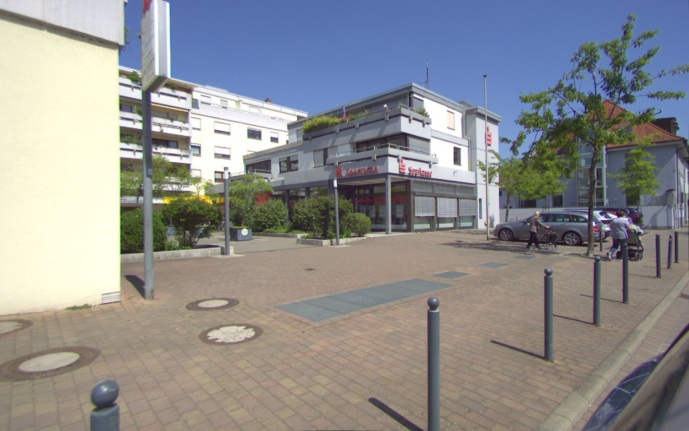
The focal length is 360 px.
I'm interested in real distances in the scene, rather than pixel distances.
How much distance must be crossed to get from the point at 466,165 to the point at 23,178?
27844 millimetres

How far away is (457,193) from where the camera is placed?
26.1m

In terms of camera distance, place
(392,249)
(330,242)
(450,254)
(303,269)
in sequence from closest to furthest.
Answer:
(303,269) → (450,254) → (392,249) → (330,242)

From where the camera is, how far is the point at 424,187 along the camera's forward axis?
23320 millimetres

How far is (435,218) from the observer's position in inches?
949

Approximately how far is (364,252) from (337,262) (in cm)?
249

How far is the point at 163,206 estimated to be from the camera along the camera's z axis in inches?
469

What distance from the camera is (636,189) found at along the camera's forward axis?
26418mm

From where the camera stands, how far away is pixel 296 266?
30.7 feet

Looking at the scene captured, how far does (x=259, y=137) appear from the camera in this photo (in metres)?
44.1

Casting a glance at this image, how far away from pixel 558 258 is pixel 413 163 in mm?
12103

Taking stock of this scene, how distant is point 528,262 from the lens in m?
10.5

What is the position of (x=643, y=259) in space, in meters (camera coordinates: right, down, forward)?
(9.33, 1.42, 10.96)

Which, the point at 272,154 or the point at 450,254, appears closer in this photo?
the point at 450,254

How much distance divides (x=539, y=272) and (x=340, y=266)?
16.2 ft

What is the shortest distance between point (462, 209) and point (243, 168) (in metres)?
21.7

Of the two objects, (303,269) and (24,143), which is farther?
(303,269)

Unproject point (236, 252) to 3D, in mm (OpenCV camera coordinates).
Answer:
(-3989, 1522, 13708)

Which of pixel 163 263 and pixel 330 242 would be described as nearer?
pixel 163 263

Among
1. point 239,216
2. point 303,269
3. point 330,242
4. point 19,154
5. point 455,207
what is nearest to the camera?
point 19,154

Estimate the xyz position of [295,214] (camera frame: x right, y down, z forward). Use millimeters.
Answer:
(-2947, 188, 23705)

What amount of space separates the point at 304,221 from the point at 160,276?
15697mm

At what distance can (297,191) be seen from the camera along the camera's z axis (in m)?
30.9
